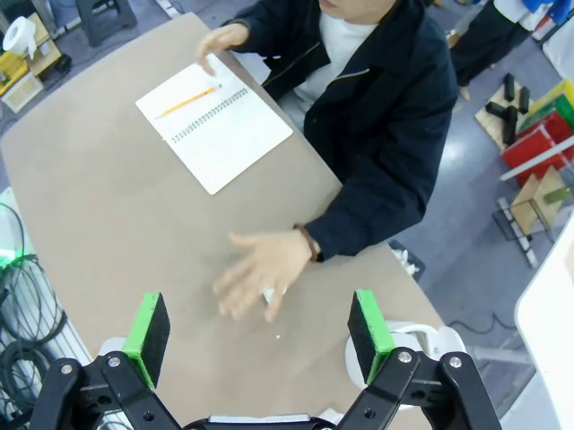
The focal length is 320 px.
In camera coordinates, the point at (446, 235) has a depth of 1.63 metres.
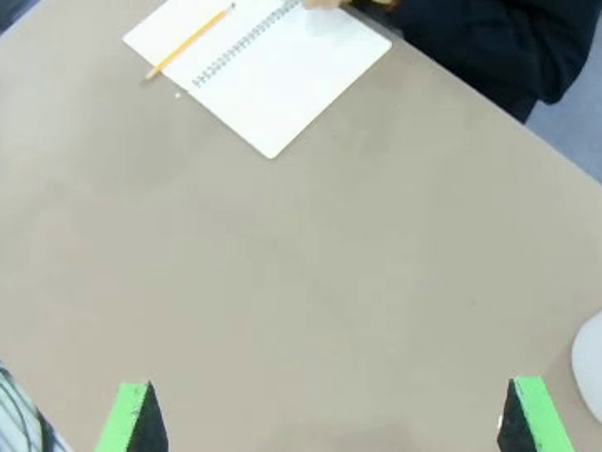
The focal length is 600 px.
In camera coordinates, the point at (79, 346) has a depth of 0.61 metres.
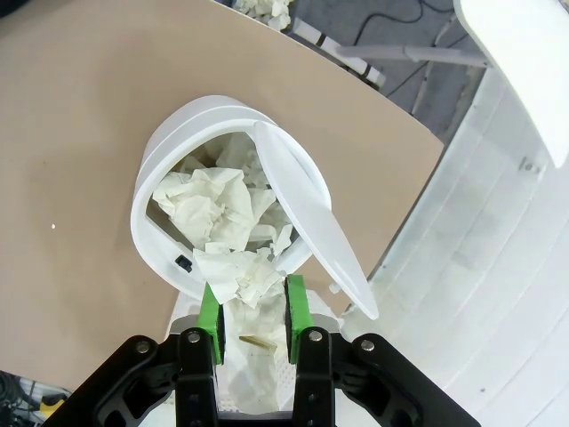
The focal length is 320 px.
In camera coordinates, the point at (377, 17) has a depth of 1.13 metres.
